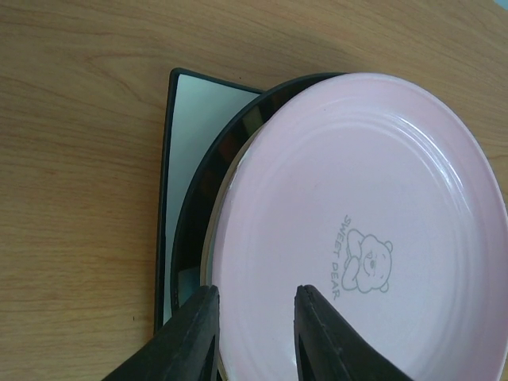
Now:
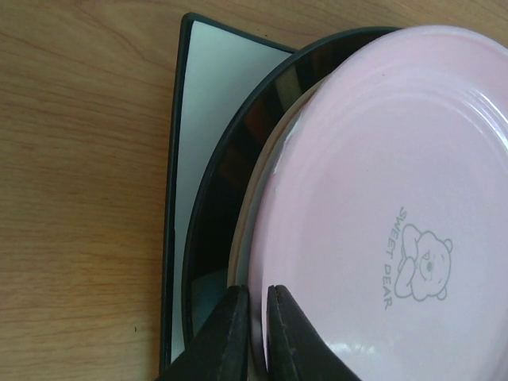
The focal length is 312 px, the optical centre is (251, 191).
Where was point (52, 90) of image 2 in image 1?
[69, 127]
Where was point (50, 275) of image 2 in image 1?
[65, 274]
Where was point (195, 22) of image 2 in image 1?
[181, 75]
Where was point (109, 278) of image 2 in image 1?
[113, 276]
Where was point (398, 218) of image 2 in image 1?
[343, 224]
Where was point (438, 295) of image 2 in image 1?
[381, 288]
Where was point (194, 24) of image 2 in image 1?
[180, 76]
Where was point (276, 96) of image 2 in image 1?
[243, 130]
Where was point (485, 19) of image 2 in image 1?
[429, 57]
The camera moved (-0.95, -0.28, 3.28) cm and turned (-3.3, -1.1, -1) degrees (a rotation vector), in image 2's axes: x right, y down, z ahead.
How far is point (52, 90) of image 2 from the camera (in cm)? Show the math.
Same point in image 1: (69, 127)
Lens distortion: small
Corrected for the turn = (69, 127) rotated by (3.3, 1.1, 1) degrees = (76, 106)
Disparity in x = 76 - 52 = 24 px
Pixels from centre = 76 - 251 = -175 px
Depth = (focal length · move right - pixels from centre · move ahead) / disparity = (312 · (-0.95) - (-175) · 3.28) / 24 = (-296.4 - (-574)) / 24 = 277.6 / 24 = 11.6 cm
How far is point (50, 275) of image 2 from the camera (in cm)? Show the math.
Same point in image 1: (65, 274)
Lens distortion: small
Corrected for the turn = (65, 274) rotated by (3.3, 1.1, 1) degrees = (74, 251)
Disparity in x = 74 - 50 = 24 px
Pixels from centre = 74 - 251 = -177 px
Depth = (focal length · move right - pixels from centre · move ahead) / disparity = (312 · (-0.95) - (-177) · 3.28) / 24 = (-296.4 - (-580.56)) / 24 = 284.16 / 24 = 11.8 cm
